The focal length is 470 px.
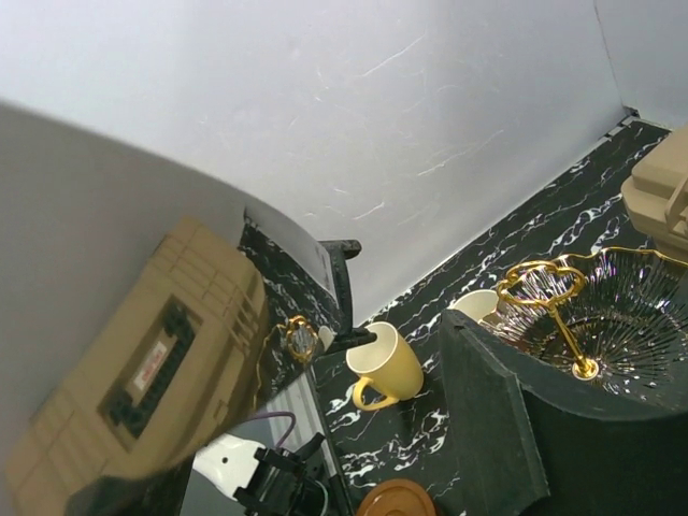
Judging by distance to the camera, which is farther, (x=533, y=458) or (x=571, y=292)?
(x=571, y=292)

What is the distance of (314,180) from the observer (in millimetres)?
728

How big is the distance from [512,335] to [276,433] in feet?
1.718

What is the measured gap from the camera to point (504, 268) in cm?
72.4

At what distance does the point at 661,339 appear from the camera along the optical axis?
0.914 ft

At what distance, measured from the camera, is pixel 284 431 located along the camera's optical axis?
2.457 feet

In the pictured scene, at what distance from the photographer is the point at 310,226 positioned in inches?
30.06

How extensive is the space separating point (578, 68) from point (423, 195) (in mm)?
331

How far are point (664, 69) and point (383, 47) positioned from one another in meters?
0.427

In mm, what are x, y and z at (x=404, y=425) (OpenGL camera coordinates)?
(85, -232, -643)

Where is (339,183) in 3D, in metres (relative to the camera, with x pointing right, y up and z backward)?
(-0.007, 0.118, -0.742)

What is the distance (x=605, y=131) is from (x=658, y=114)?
101 mm

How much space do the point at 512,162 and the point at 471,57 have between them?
206 millimetres

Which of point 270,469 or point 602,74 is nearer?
point 270,469

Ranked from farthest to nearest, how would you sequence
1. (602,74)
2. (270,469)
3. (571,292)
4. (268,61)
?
(602,74) → (268,61) → (270,469) → (571,292)

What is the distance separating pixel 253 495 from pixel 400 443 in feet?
0.687

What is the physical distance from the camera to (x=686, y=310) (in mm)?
276

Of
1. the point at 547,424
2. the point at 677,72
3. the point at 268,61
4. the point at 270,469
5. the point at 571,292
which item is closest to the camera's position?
the point at 547,424

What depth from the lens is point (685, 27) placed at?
2.004 feet

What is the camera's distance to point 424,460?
23.28 inches

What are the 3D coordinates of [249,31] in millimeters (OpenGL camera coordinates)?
(-121, 292, -604)

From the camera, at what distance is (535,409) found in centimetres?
7.1
